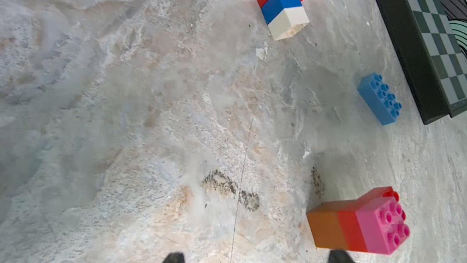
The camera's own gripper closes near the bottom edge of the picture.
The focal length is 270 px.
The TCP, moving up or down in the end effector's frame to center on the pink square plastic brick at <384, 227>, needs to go 8 cm down.
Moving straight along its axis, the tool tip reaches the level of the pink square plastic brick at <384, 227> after 9 cm.
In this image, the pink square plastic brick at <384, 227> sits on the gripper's right.
